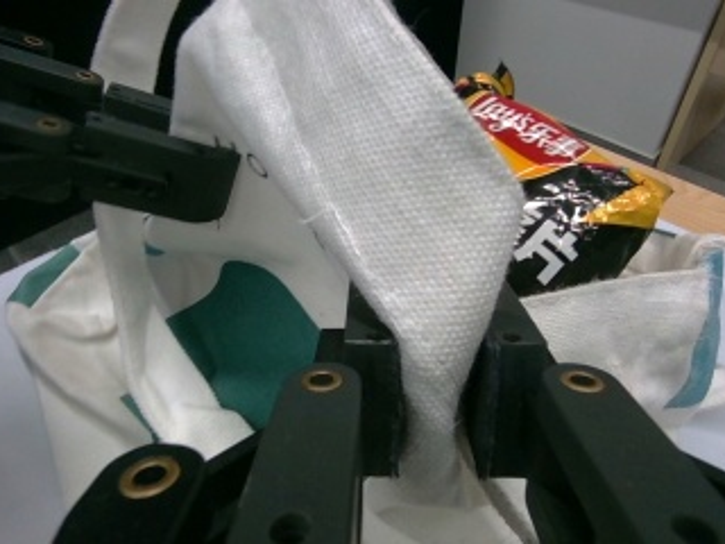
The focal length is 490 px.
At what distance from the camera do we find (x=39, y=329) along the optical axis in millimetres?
293

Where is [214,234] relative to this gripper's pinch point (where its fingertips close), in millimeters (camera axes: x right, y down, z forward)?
(-64, -21, 60)

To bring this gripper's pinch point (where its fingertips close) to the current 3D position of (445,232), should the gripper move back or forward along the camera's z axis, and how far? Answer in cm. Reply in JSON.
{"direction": "back", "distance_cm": 2.8}

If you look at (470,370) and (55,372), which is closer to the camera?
(470,370)

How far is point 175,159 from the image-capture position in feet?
0.412

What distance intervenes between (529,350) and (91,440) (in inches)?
10.05

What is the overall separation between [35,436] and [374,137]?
27.2cm

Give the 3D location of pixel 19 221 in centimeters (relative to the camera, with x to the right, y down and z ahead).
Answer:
(-82.3, -12.3, 120.4)

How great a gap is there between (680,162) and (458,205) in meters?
1.668

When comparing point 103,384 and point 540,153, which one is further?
point 103,384

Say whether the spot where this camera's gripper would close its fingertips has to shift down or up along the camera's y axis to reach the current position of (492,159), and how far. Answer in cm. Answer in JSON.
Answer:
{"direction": "up", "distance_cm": 2.7}

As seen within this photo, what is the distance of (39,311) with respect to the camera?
0.984ft

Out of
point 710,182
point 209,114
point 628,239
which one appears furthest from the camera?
point 710,182

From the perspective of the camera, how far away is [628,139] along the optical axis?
1.368m

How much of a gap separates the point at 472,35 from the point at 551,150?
5.030ft

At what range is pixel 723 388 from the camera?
253 millimetres

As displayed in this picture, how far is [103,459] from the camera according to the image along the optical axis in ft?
0.814

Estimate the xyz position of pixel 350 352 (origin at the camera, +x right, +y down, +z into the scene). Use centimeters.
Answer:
(-0.2, 1.3, 7.9)

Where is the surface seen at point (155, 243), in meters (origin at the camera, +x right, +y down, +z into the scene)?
(-0.082, -0.011, 0.198)

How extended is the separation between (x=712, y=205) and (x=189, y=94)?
0.426 meters

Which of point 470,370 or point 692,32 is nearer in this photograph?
point 470,370

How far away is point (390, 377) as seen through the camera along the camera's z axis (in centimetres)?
8.0

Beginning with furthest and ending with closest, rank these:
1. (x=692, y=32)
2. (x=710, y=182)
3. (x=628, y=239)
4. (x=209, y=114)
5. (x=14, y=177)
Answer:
(x=710, y=182) > (x=692, y=32) > (x=628, y=239) > (x=209, y=114) > (x=14, y=177)

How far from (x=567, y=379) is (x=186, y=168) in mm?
104

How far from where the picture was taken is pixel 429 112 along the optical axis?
8.3cm

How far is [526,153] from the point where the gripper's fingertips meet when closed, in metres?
0.131

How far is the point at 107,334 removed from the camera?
0.305 meters
